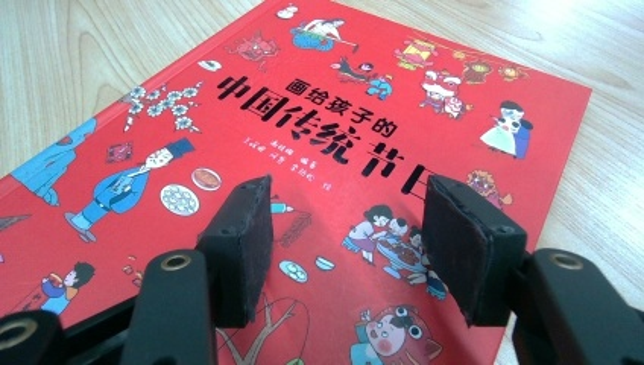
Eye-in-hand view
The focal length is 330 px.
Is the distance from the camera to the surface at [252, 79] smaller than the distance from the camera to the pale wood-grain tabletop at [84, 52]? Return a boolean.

true

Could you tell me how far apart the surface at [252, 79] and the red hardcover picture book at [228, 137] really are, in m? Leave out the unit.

0.037

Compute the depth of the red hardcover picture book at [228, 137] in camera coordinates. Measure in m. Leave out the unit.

0.136

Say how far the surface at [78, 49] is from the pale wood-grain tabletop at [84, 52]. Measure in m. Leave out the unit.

0.005

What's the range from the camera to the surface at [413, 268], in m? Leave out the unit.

0.104

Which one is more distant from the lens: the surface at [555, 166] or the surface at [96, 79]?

surface at [96, 79]

